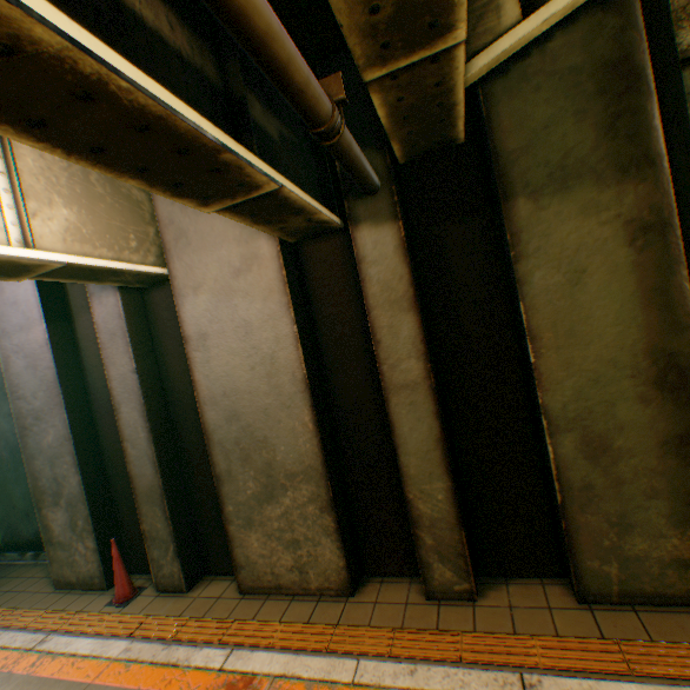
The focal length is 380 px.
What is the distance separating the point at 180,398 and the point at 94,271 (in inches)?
78.5

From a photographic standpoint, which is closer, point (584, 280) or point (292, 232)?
point (584, 280)

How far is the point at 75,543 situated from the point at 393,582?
4733 millimetres

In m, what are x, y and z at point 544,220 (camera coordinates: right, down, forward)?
(1.78, -1.11, 3.40)

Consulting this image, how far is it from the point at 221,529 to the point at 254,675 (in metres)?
1.96

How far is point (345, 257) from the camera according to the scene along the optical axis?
4.34 meters

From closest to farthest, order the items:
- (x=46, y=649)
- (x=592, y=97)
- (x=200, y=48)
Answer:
(x=200, y=48) → (x=592, y=97) → (x=46, y=649)

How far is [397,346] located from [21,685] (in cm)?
538

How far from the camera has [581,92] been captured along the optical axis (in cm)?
324

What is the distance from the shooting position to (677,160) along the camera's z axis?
3.50 meters

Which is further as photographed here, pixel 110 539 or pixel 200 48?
pixel 110 539

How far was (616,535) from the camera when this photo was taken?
3.45 metres

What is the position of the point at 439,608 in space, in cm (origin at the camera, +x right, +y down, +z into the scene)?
(97, 271, 387)

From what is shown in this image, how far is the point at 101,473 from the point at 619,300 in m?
6.93

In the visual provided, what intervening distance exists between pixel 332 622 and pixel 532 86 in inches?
218

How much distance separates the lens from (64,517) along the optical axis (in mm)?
5572

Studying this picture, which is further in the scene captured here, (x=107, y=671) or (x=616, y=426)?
(x=107, y=671)

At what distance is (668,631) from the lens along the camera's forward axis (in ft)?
10.3

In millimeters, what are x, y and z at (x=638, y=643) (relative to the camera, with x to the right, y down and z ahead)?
(2376, 2419, 3066)

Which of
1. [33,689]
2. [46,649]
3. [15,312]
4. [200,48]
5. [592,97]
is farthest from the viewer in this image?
[15,312]

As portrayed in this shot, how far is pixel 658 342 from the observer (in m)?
3.24

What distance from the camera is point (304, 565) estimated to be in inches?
175

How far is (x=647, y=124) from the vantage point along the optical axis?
125 inches
